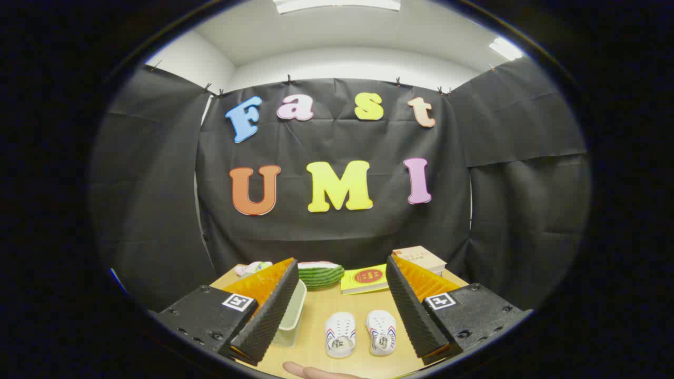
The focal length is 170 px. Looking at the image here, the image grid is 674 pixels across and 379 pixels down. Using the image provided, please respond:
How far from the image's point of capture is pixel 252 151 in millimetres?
874

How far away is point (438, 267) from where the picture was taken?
1.832ft

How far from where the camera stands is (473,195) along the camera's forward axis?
0.92 meters

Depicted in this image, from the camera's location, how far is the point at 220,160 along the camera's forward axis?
84.2 cm

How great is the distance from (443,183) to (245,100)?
1495mm

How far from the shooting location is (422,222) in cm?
93.4

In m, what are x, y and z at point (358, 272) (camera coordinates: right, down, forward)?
(0.082, 0.448, 0.722)

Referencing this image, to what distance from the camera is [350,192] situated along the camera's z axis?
36.07 inches

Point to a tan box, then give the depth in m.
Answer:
(419,259), 0.672 m

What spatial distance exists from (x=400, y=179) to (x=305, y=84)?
0.97m

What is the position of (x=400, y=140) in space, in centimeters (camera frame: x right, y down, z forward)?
(35.9, -35.5, 94.2)

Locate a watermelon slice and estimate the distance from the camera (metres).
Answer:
(320,274), 0.608 metres

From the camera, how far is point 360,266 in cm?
89.5

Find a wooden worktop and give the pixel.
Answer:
(321,310)

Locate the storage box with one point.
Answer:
(293, 314)

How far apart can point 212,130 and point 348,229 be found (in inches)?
46.50

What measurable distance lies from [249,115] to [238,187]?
0.54m

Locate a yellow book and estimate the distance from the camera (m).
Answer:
(366, 278), 0.654 m

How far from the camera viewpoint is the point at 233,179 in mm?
852
